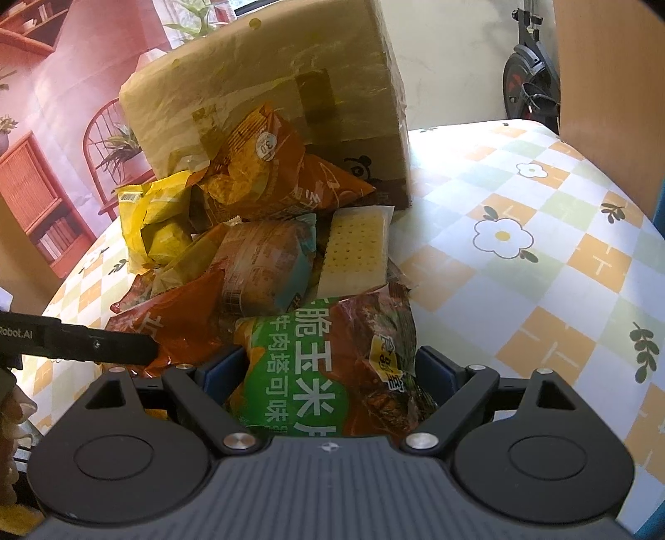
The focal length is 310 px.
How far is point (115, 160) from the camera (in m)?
0.895
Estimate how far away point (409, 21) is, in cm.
111.7
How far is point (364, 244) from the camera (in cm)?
24.1
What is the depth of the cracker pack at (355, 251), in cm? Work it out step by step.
Physical size ≈ 5.0 cm
Opposite edges: (326, 249), (387, 255)
Size in pixels = √((387 - 326)² + (255 - 249)²) = 61 px
Depth = focal length · physical size / size in pixels = 310 · 5.0 / 61 = 25.4 cm
